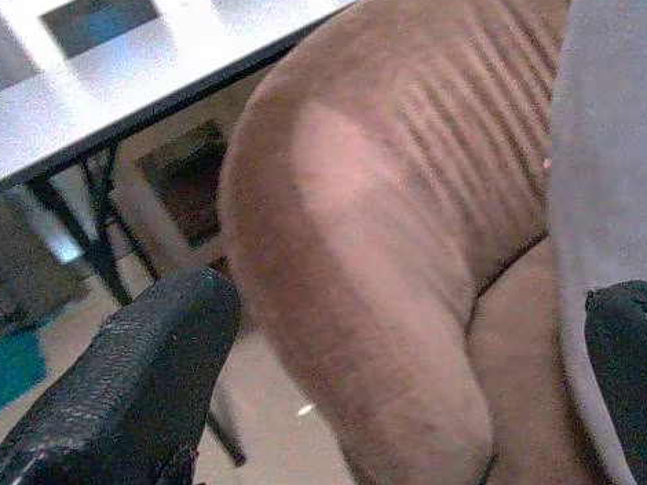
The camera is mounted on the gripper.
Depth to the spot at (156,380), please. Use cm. 7.1 cm
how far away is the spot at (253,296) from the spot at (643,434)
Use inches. 17.3 in
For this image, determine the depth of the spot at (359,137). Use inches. 24.8 in
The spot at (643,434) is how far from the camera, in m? 0.081 m
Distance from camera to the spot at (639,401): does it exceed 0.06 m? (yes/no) yes
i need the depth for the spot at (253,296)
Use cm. 50.6 cm
